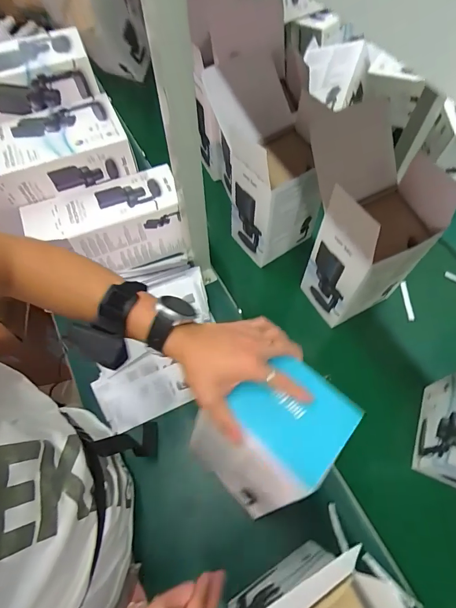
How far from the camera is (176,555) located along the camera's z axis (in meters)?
0.57

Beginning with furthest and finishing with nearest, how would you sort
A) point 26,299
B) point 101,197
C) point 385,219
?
point 101,197, point 385,219, point 26,299

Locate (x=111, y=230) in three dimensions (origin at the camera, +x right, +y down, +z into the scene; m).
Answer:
(-0.221, -0.140, 0.664)

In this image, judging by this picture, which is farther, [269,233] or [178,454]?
[269,233]

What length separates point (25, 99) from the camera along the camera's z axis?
2.219 feet

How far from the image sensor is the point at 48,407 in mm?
470

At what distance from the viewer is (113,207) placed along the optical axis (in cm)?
67.5

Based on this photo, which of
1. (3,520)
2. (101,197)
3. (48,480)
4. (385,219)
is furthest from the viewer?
(101,197)

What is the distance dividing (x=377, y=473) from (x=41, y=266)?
729mm

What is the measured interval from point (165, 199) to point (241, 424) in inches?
18.76

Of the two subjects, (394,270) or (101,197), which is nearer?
(394,270)

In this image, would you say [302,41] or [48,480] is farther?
[302,41]

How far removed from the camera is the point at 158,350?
0.39 m

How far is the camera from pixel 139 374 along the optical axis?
643 mm

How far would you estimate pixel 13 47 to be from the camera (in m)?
0.67

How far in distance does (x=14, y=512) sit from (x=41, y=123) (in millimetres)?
668

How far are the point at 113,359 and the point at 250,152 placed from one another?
41.3 cm

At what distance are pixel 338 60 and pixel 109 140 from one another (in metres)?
0.62

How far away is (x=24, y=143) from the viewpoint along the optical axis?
2.112 feet

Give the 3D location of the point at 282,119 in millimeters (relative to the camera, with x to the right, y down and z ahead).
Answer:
(119, -400, 760)

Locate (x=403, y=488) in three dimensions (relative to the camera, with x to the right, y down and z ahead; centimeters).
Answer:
(34.4, 36.1, 68.7)

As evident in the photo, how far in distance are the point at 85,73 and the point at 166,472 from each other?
764mm

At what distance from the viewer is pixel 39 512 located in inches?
13.26
